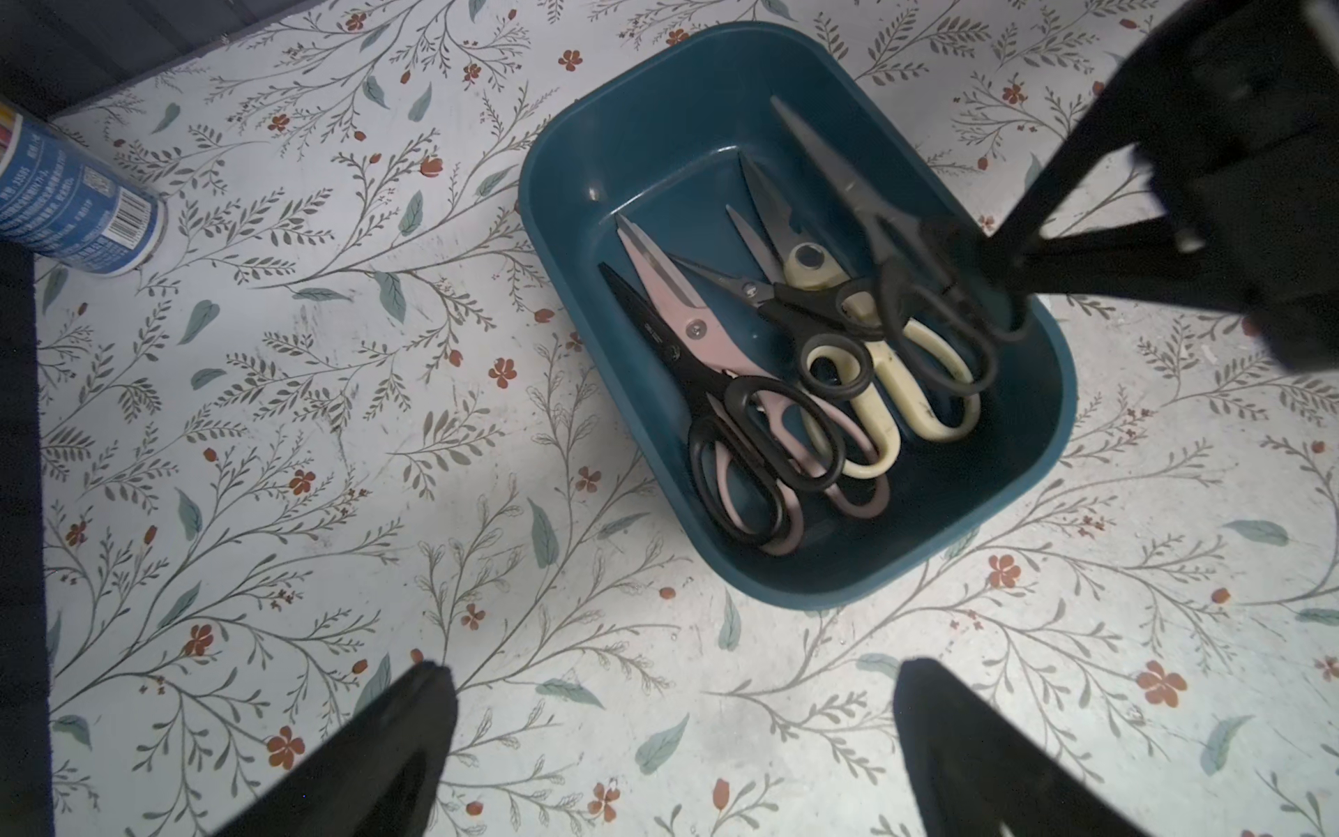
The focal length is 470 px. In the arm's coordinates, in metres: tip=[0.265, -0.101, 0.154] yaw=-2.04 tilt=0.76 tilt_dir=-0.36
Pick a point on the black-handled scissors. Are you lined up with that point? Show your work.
Black-handled scissors: at (713, 393)
Spot straight below the gripper: (699, 611)
Error right in the picture: about 0.011 m
Error up in the picture: about 0.098 m
Picture right, in the arm's axes = (cos(yaw), sin(yaw)) = (cos(-2.04), sin(-2.04)) = (-0.452, -0.892)
Picture up, in the arm's axes = (-sin(yaw), cos(yaw)) = (0.892, -0.452)
Move = error right * picture right + error up * picture up = 0.011 * (-0.452, -0.892) + 0.098 * (0.892, -0.452) = (0.082, -0.054) m
Target = tip + move = (0.265, -0.101) + (0.082, -0.054) = (0.347, -0.155) m
Length of the move = sqrt(0.082^2 + (-0.054)^2) = 0.098 m
Lined up (within 0.02 m)? 0.098 >= 0.02, so no
